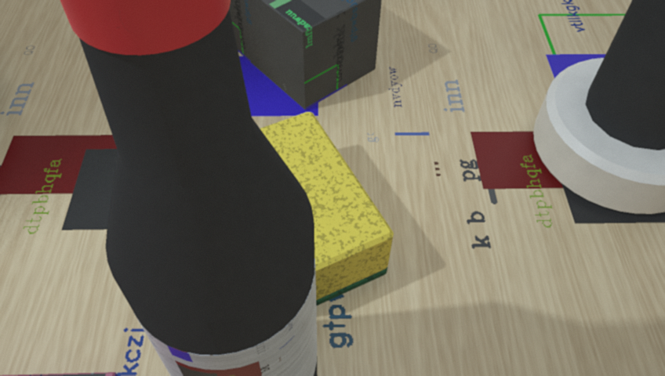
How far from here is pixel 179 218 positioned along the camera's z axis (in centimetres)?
13.5

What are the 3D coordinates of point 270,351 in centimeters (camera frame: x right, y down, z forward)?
(-1.9, 5.1, 18.2)

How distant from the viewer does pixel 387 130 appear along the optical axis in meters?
0.38

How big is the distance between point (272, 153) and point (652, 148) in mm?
263

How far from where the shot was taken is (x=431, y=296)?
311 millimetres

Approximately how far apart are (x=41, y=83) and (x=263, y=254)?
327mm

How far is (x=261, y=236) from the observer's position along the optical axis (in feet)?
0.48

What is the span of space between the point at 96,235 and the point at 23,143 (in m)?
0.09

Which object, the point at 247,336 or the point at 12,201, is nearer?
the point at 247,336

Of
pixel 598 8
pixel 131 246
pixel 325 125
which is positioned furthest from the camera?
pixel 598 8

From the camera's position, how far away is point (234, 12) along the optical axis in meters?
0.40

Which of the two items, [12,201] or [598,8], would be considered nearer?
[12,201]

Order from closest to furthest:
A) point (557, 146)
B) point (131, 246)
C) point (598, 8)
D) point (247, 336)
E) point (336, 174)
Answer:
point (131, 246)
point (247, 336)
point (336, 174)
point (557, 146)
point (598, 8)

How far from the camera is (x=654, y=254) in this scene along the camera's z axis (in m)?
0.33

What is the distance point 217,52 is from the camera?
0.11m

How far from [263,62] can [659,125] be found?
24.5 cm

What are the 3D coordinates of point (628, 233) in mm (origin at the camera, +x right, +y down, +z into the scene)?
(170, 26, 337)

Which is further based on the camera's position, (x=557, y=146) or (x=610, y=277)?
(x=557, y=146)

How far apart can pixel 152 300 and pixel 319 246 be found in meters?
0.14

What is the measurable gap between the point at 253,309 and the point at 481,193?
0.748 feet

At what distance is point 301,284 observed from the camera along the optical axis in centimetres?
17.1

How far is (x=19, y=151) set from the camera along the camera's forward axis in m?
0.37

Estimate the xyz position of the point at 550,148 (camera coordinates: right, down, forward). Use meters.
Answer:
(0.131, -0.024, 0.353)
